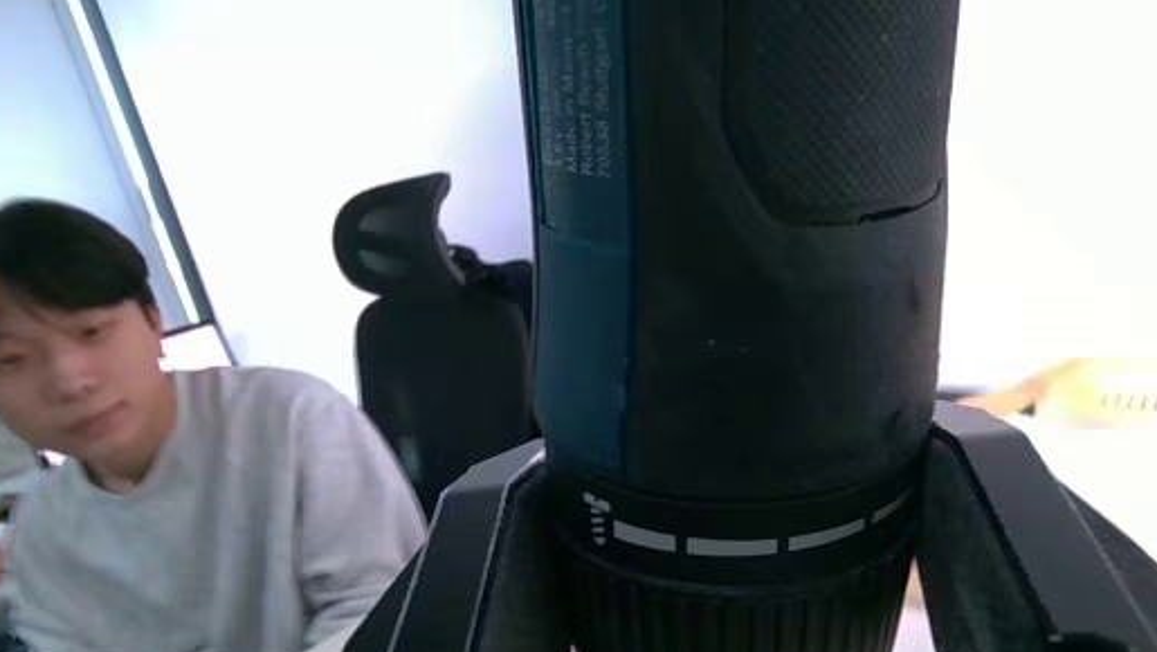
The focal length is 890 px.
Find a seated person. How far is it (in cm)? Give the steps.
Pixel: (126, 506)
Edges: (23, 497), (377, 434)
Size in the image = √((377 − 23)² + (497 − 434)²) = 360 px
Physical size ≈ 36.0 cm
Depth = focal length × physical size ÷ size in the image = 890 × 36.0 ÷ 360 = 89.0 cm
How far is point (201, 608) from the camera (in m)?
0.877
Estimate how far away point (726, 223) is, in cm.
6.4
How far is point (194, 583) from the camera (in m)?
0.875
